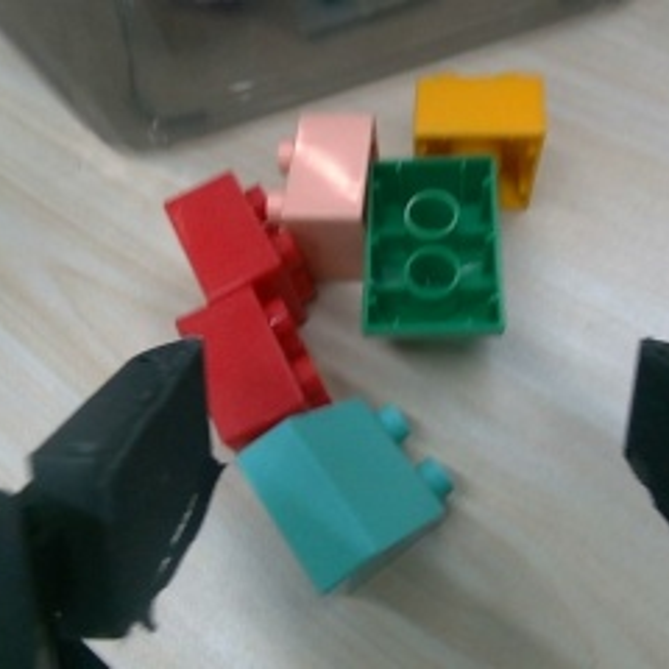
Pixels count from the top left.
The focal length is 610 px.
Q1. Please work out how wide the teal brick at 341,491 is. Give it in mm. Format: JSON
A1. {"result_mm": 30}

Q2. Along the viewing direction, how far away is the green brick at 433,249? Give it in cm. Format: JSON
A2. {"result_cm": 14.5}

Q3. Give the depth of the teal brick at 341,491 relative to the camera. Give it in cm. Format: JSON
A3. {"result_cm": 11.4}

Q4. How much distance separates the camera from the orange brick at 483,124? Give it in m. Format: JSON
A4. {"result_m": 0.148}

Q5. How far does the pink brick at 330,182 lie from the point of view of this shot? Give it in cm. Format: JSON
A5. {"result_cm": 14.6}

